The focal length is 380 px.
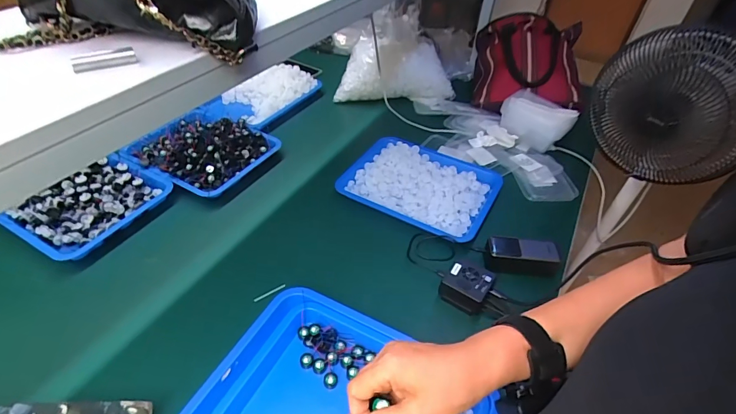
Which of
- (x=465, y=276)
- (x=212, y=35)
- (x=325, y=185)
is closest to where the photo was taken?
(x=212, y=35)

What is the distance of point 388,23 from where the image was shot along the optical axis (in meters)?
1.02

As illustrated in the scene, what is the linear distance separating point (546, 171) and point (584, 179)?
14.1 centimetres

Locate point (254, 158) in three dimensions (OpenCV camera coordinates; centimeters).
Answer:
(-27.0, -11.4, 90.3)

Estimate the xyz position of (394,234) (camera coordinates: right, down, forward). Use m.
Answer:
(0.062, 0.065, 0.890)

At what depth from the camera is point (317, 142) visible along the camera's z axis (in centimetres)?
101.9

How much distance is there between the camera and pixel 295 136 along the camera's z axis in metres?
0.99

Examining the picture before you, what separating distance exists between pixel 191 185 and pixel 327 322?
0.45 meters

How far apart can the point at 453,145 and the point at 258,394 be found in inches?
29.17

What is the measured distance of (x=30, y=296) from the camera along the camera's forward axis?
68.2 cm

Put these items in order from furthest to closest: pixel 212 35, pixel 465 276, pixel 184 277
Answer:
pixel 184 277 > pixel 465 276 > pixel 212 35

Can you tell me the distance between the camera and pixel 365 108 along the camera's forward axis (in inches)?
43.03

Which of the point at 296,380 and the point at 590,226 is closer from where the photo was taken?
the point at 296,380

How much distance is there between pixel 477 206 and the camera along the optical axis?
33.89 inches

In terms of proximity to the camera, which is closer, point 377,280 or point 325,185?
point 377,280

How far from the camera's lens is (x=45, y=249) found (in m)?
0.70

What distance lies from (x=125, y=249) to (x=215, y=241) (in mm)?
168

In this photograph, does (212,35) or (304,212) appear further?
(304,212)

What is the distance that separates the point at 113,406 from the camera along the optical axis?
1.693 ft

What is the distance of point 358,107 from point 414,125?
181 mm

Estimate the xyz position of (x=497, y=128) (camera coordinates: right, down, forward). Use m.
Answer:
(0.341, -0.208, 1.012)

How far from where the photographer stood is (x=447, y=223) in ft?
2.63

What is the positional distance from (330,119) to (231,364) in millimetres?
684
